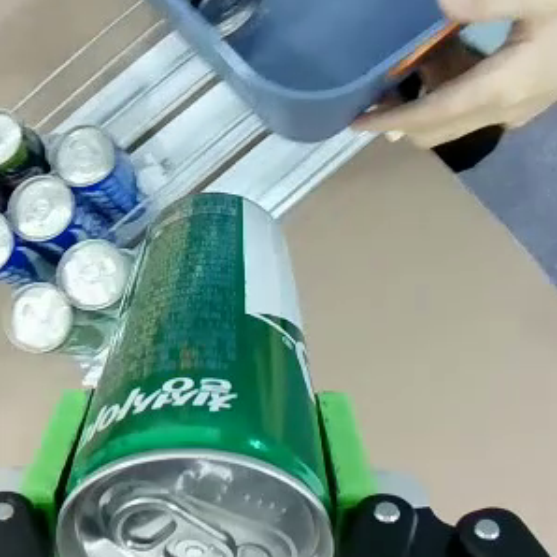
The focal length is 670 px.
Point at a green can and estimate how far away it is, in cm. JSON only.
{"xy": [197, 509], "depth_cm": 10.3}
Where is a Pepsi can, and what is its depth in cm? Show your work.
Position in the image: (98, 169)
Endpoints: (77, 194), (122, 149)
Span in the image = sqrt((122 - 77)**2 + (194 - 149)**2) = 64 px
True span ~ 4.9 cm
Depth = focal length * true span / span in the image = 670 * 4.9 / 64 = 51.3 cm
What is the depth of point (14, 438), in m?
0.622
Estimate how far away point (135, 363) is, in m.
0.127
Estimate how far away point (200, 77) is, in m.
0.651
